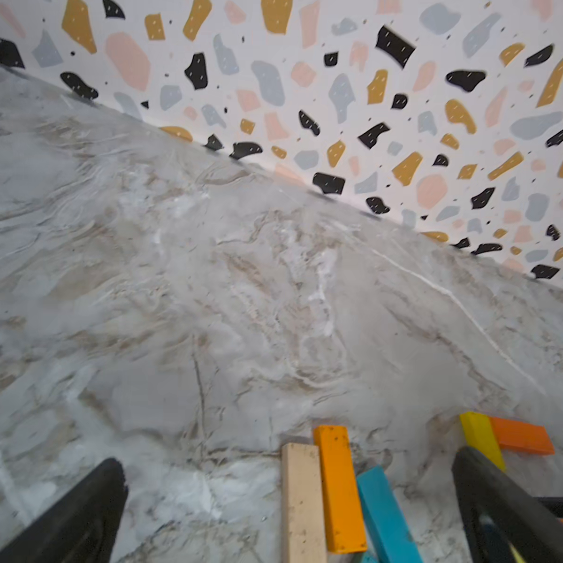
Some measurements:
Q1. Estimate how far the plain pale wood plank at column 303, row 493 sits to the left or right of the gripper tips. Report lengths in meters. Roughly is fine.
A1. From here, 0.02 m right.

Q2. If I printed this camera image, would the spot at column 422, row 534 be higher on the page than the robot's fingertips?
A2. No.

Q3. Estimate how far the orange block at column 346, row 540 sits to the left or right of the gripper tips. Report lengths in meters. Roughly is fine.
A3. From here, 0.05 m right.

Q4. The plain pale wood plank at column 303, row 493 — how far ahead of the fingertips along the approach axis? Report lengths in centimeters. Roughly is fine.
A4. 9 cm more.

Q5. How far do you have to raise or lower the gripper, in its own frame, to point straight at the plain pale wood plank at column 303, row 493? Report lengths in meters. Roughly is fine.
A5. You'd move 0.16 m down.

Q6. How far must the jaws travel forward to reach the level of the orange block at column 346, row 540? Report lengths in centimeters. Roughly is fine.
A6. Estimated 7 cm.

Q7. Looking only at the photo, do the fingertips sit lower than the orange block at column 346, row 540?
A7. No.

